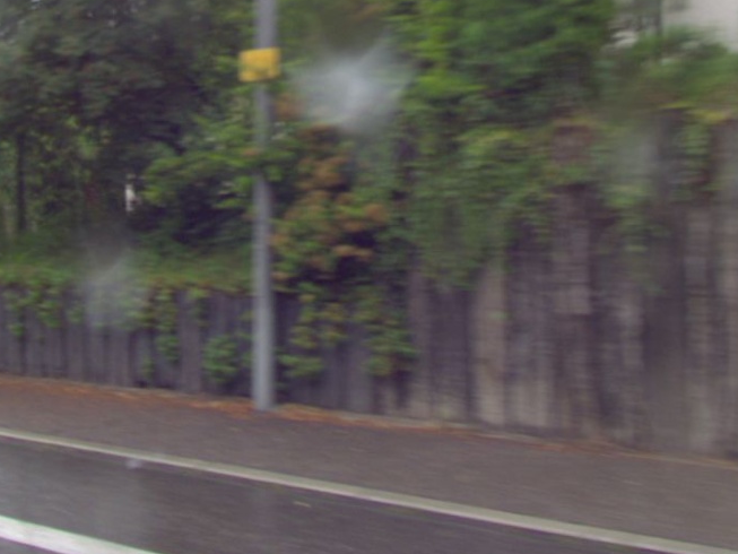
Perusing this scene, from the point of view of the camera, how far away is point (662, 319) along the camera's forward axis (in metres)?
6.59

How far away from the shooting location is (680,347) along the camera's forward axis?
6.56 metres

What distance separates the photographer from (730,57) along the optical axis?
7.12 m

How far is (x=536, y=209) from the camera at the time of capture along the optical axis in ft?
22.5

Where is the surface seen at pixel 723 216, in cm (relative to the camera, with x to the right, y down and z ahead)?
(188, -33, 636)

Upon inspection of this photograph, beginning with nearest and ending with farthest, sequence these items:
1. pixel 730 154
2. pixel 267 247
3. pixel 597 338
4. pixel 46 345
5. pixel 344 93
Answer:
pixel 730 154, pixel 597 338, pixel 267 247, pixel 344 93, pixel 46 345

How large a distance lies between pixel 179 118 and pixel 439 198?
3364mm

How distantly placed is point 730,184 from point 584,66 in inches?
47.1

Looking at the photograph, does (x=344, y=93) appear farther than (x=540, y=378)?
Yes

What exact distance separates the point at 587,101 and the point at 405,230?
136 centimetres

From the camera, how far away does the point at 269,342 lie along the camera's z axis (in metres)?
7.95

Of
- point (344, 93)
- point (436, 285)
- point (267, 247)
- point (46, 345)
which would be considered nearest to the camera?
point (436, 285)

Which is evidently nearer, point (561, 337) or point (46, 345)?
point (561, 337)

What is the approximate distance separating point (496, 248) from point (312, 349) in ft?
5.26

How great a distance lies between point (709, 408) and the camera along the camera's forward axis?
21.1ft

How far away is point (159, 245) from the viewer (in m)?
10.0

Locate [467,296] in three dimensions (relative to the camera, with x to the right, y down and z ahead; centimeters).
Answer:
(61, 12, 735)

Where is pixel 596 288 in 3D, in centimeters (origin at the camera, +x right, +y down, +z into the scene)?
(129, 6, 679)

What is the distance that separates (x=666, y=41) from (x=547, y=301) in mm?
1626

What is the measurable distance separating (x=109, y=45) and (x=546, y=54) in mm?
3753

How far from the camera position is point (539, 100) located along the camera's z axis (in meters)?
7.07

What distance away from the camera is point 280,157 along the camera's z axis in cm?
771

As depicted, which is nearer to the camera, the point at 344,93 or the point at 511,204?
the point at 511,204
